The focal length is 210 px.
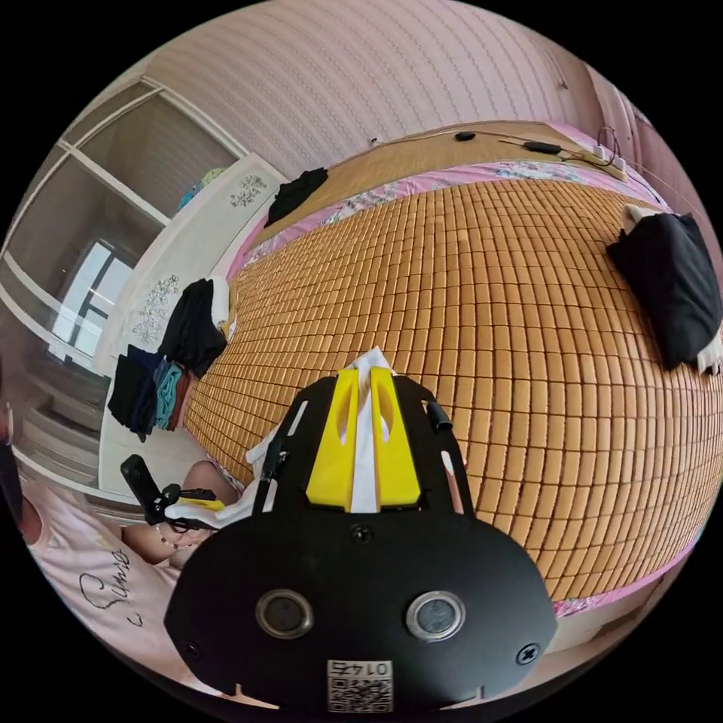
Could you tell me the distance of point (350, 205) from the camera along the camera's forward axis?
0.639 metres

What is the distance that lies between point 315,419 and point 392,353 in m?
0.254

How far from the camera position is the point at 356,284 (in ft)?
1.423

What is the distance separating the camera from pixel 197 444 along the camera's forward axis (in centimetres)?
55.3

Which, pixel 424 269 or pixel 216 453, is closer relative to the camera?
pixel 424 269

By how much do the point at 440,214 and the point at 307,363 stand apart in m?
0.452

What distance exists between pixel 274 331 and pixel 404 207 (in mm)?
480

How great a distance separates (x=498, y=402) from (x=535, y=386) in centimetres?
5.3

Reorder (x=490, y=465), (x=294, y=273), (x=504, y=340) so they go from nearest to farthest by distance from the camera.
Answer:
1. (x=490, y=465)
2. (x=504, y=340)
3. (x=294, y=273)

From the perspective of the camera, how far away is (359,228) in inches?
20.81

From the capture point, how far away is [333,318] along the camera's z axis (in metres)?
0.426

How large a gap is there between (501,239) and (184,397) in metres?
1.125

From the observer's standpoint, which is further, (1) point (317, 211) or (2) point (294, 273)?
(1) point (317, 211)

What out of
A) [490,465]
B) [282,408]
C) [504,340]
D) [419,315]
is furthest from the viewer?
[282,408]

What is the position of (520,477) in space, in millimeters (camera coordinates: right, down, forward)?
(177, 122, 177)

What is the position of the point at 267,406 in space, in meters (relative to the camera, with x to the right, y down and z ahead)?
(-0.200, 0.082, 0.421)

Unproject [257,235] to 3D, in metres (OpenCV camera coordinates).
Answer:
(-0.684, -0.867, 1.130)

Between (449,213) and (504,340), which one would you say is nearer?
(504,340)

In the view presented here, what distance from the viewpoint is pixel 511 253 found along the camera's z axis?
27.7cm

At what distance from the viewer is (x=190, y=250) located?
2.874ft

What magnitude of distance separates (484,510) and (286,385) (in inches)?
15.42

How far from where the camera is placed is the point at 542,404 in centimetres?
19.1

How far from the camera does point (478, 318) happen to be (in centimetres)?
27.1
